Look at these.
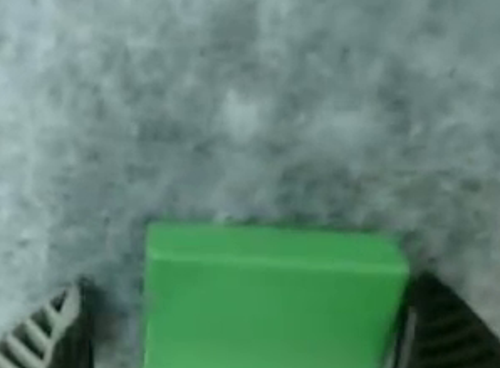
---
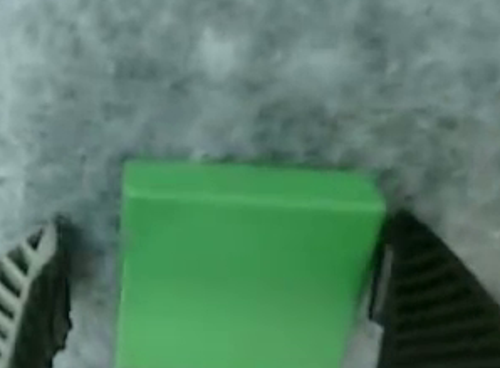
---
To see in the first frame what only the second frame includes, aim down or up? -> down
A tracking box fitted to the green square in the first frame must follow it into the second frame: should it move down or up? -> up
